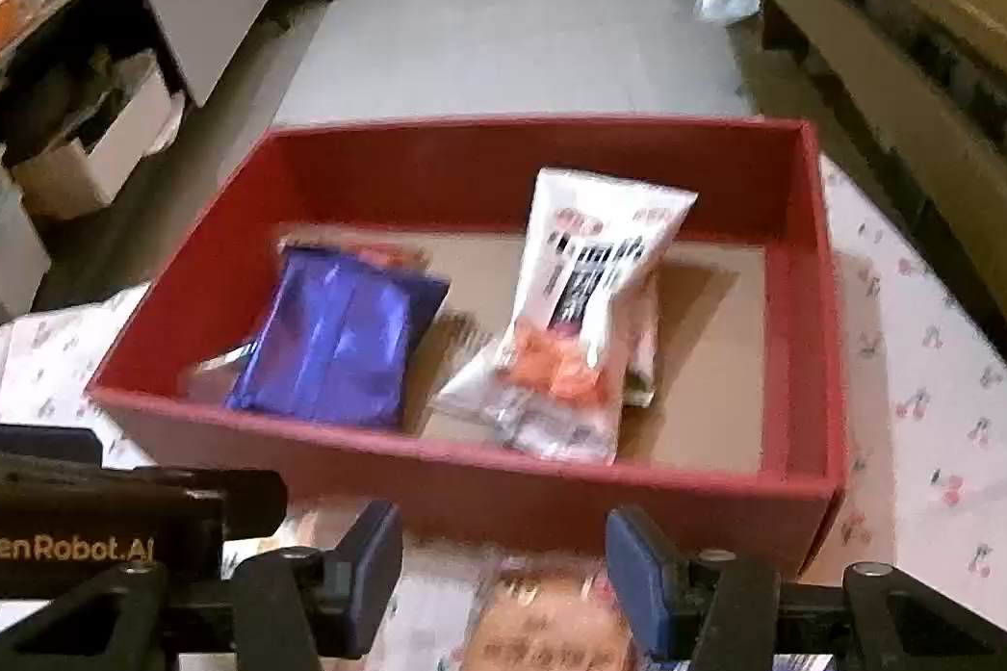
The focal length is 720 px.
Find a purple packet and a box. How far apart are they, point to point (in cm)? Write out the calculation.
Purple packet: pixel (342, 329), depth ≈ 29.9 cm
Box: pixel (760, 403), depth ≈ 27.9 cm
Gap in the image plane ≈ 17.5 cm
Depth gap = 29.9 − 27.9 = 2.0 cm
Straight-line distance = √(gap in the image plane² + depth gap²) = √(17.5² + 2.0²) = 17.6 cm
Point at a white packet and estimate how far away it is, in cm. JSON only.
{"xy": [545, 385], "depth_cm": 25.4}
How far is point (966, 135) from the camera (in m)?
0.311
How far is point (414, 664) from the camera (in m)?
0.238
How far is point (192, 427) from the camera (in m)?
0.248
